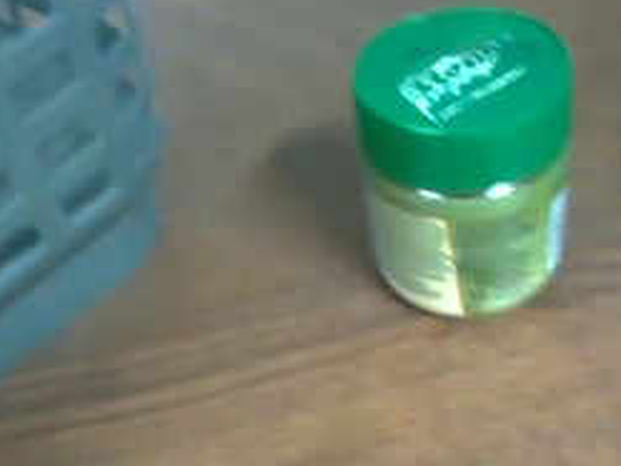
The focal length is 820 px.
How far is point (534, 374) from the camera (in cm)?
26.5
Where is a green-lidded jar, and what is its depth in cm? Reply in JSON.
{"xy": [461, 73], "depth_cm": 24.2}
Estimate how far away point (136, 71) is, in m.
0.285
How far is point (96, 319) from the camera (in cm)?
30.3
